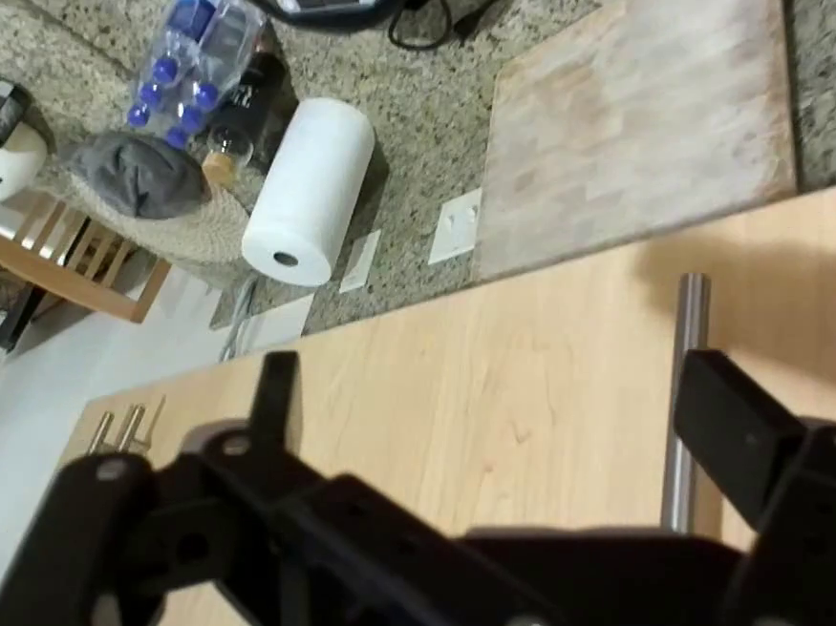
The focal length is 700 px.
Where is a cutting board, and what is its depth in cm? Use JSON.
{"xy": [641, 140], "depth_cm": 76.4}
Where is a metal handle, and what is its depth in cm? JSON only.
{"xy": [696, 285], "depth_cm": 28.1}
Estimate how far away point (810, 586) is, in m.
0.077
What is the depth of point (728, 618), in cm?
7.4
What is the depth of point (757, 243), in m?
0.303
